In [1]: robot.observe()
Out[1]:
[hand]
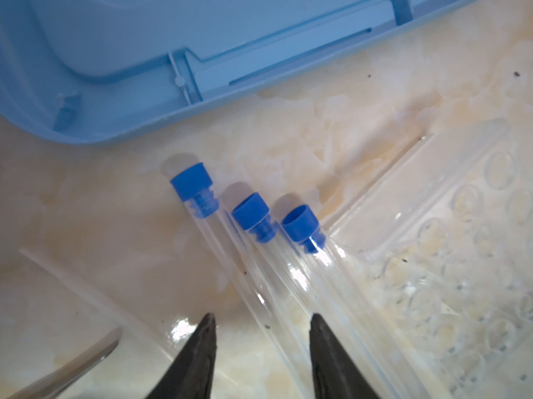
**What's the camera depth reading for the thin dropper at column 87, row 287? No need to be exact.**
Estimated at 10 cm.

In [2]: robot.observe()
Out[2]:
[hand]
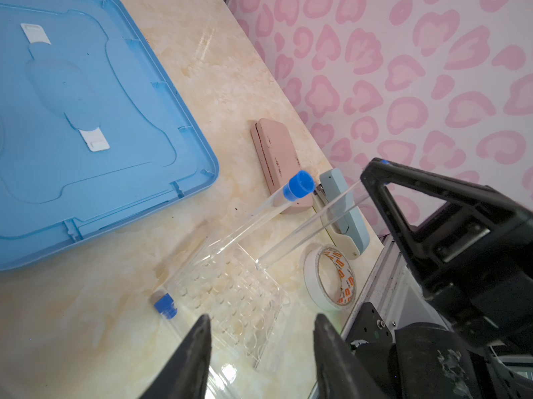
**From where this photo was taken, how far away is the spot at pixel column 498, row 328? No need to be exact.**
Looks like 12 cm.

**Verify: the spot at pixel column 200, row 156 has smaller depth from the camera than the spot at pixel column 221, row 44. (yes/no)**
Yes.

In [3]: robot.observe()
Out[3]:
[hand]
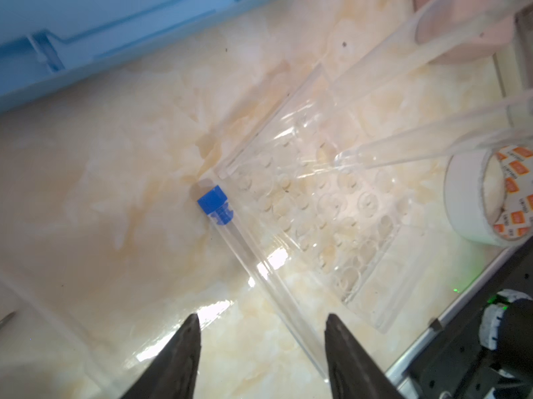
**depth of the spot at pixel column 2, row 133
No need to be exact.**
Roughly 11 cm.

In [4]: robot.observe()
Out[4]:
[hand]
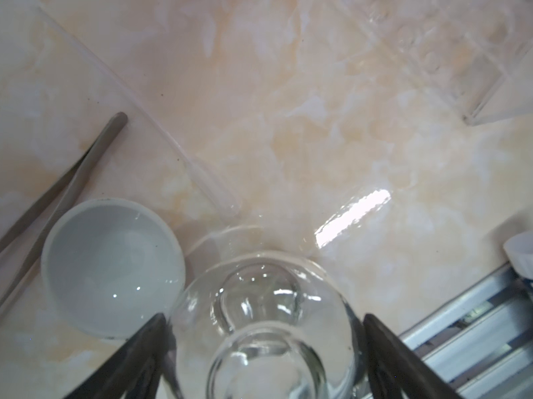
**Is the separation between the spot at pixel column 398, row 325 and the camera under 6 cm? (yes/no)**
No.

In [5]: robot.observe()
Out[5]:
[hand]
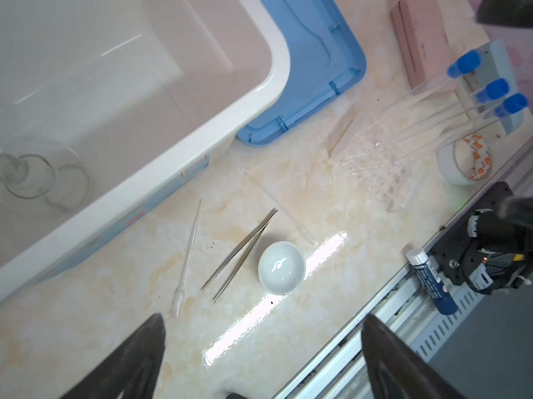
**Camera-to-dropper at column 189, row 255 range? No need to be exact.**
Roughly 29 cm.

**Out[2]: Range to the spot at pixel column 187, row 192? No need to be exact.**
That's 28 cm.

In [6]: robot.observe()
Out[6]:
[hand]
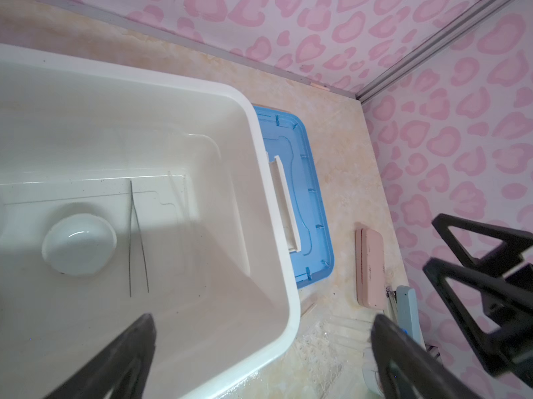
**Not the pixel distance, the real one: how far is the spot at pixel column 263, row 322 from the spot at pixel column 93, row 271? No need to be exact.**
About 20 cm apart.

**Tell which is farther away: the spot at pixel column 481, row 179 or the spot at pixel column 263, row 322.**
the spot at pixel column 481, row 179

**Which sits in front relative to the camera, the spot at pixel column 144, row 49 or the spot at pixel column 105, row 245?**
The spot at pixel column 105, row 245 is the nearer one.

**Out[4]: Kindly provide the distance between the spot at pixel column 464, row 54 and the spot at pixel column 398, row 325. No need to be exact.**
About 15 cm apart.

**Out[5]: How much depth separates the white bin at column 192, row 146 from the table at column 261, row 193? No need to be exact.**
Something like 19 cm.

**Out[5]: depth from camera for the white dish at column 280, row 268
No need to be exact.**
Looks like 31 cm.

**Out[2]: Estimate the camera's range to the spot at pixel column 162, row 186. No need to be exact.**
About 26 cm from the camera.

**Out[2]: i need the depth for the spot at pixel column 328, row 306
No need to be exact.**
32 cm, roughly.

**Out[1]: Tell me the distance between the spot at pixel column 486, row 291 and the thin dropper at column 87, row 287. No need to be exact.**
They're about 22 cm apart.

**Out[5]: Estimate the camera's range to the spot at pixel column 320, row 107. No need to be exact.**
Looks like 34 cm.

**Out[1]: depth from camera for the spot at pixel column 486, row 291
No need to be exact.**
14 cm, roughly.

